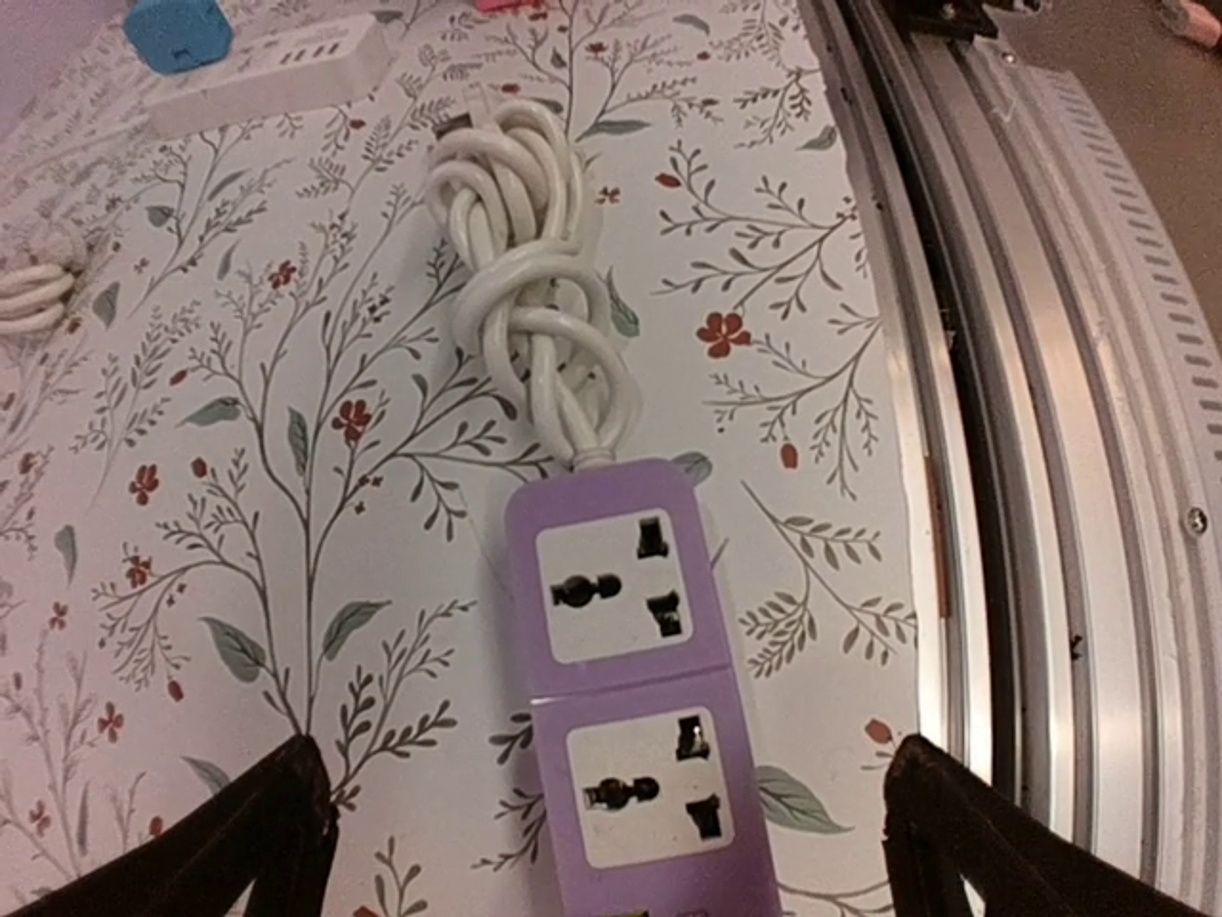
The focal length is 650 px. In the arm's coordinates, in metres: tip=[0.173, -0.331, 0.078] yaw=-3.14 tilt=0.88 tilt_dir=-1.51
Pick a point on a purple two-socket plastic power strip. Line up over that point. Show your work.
Purple two-socket plastic power strip: pixel (722, 877)
Spot straight below the gripper: (621, 771)
Error right in the picture ≈ 0.023 m
Error up in the picture ≈ -0.026 m
Picture right, in the arm's axes = (cos(yaw), sin(yaw)) = (cos(-3.14), sin(-3.14)) = (-1.000, -0.002)
Picture up, in the arm's axes = (-sin(yaw), cos(yaw)) = (0.002, -1.000)
Move = error right × picture right + error up × picture up = 0.023 × (-1.000, -0.002) + (-0.026) × (0.002, -1.000) = (-0.023, 0.026) m
New position = tip + move = (0.173, -0.331) + (-0.023, 0.026) = (0.150, -0.305) m
Distance to move = √((-0.023)² + 0.026²) = 0.035 m
Lined up before the move (within 0.02 m)? 0.035 ≥ 0.02, so no
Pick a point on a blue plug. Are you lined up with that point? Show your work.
Blue plug: pixel (176, 37)
Spot straight below the gripper: (621, 771)
Error right in the picture ≈ -0.256 m
Error up in the picture ≈ 0.343 m
Picture right, in the arm's axes = (cos(yaw), sin(yaw)) = (cos(-3.14), sin(-3.14)) = (-1.000, -0.002)
Picture up, in the arm's axes = (-sin(yaw), cos(yaw)) = (0.002, -1.000)
Move = error right × picture right + error up × picture up = -0.256 × (-1.000, -0.002) + 0.343 × (0.002, -1.000) = (0.257, -0.342) m
New position = tip + move = (0.173, -0.331) + (0.257, -0.342) = (0.430, -0.673) m
Distance to move = √(0.257² + (-0.342)²) = 0.428 m
Lined up (within 0.02 m)? 0.428 ≥ 0.02, so no
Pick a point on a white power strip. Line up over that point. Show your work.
White power strip: pixel (333, 62)
Spot straight below the gripper: (621, 771)
Error right in the picture ≈ -0.147 m
Error up in the picture ≈ 0.309 m
Picture right, in the arm's axes = (cos(yaw), sin(yaw)) = (cos(-3.14), sin(-3.14)) = (-1.000, -0.002)
Picture up, in the arm's axes = (-sin(yaw), cos(yaw)) = (0.002, -1.000)
Move = error right × picture right + error up × picture up = -0.147 × (-1.000, -0.002) + 0.309 × (0.002, -1.000) = (0.148, -0.309) m
New position = tip + move = (0.173, -0.331) + (0.148, -0.309) = (0.321, -0.640) m
Distance to move = √(0.148² + (-0.309)²) = 0.343 m
Lined up before the move (within 0.02 m)? 0.343 ≥ 0.02, so no
